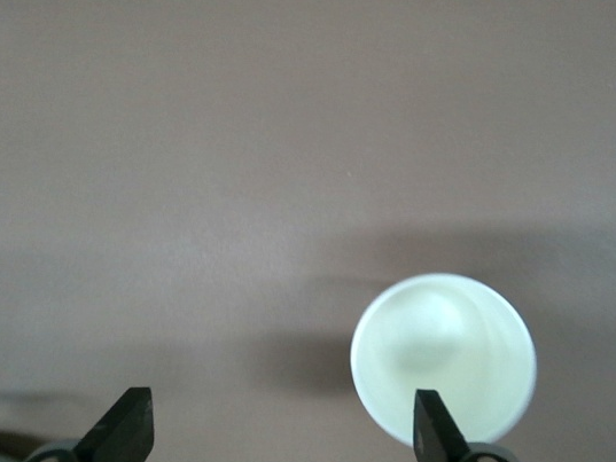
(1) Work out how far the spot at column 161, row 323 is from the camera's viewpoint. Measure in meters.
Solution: 0.291
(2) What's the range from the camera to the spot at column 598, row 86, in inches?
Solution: 10.5
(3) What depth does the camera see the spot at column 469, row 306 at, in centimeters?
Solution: 26.3
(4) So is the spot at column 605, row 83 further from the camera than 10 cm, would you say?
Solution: yes
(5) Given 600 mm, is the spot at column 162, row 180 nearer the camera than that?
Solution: yes
